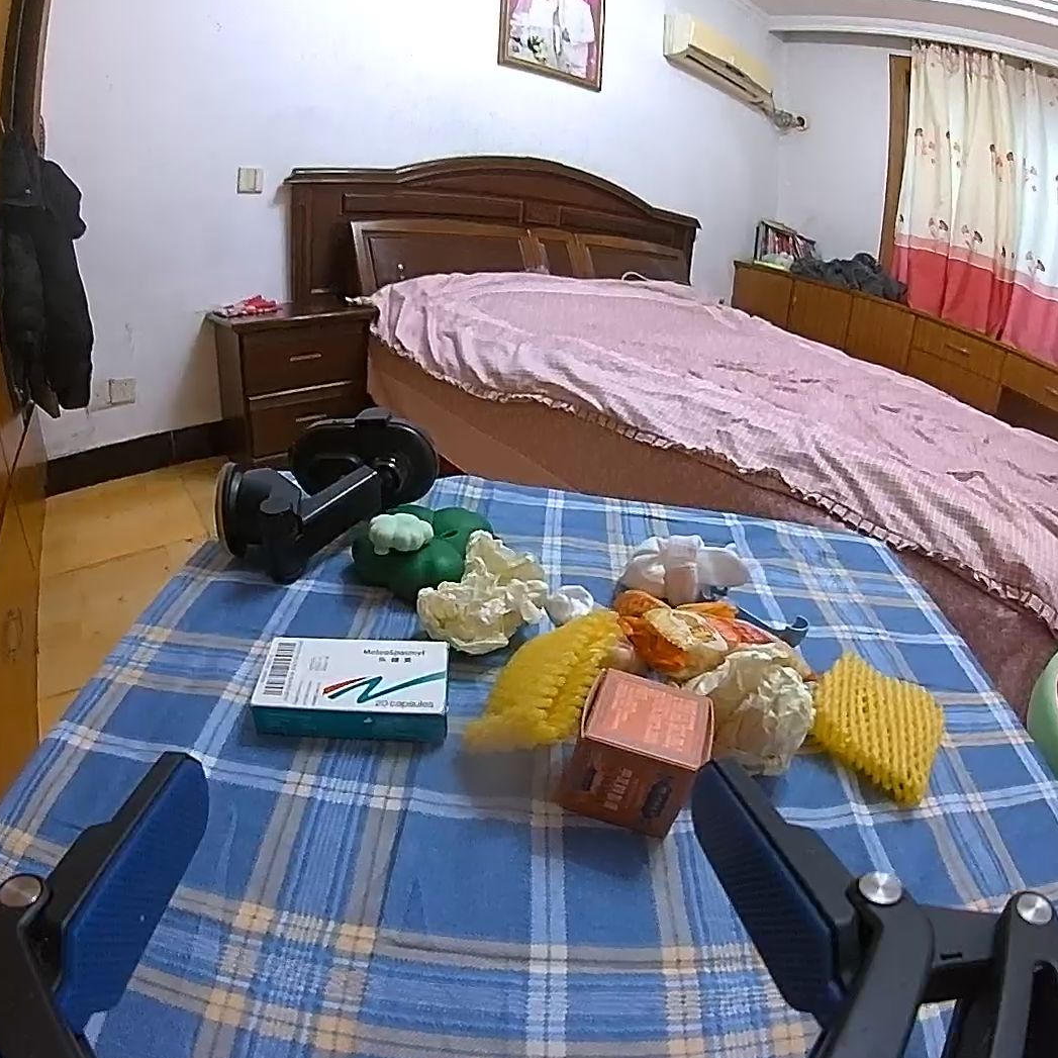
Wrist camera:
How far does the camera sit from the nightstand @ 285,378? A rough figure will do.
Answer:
around 172 centimeters
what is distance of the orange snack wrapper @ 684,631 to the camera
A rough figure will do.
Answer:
around 27 centimeters
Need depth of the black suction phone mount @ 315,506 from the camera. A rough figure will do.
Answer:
around 38 centimeters
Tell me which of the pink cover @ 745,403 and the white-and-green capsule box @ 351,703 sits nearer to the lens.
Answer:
the white-and-green capsule box
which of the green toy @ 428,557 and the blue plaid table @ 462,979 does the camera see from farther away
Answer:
the green toy
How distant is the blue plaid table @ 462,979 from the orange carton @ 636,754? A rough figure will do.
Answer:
around 10 centimeters
